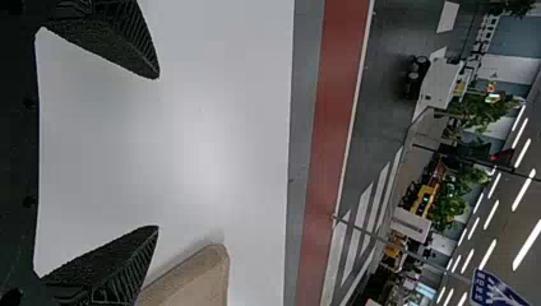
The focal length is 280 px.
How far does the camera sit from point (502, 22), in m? Roughly 11.62 m.
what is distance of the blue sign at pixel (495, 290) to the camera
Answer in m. I'd estimate 2.60 m.
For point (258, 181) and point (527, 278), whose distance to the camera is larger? I'd go with point (527, 278).
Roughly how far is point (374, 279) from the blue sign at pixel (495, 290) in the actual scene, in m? Around 6.79 m, point to point.
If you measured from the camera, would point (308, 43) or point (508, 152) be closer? Point (308, 43) sits closer.
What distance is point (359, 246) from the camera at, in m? The camera is 5.76 m from point (359, 246).
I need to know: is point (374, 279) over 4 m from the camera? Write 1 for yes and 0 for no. 1
